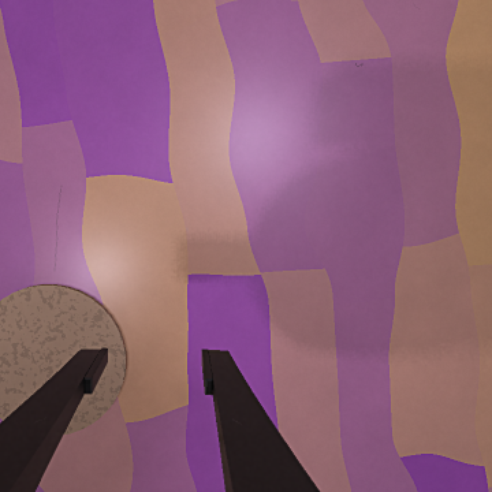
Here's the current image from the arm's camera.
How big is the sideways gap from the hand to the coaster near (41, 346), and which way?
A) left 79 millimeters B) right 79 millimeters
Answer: A
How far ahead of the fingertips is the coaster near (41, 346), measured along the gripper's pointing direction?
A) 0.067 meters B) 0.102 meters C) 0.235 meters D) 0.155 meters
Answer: B
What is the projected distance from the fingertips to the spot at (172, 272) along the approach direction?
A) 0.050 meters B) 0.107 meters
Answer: B
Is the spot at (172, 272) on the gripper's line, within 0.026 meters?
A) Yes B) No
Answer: A
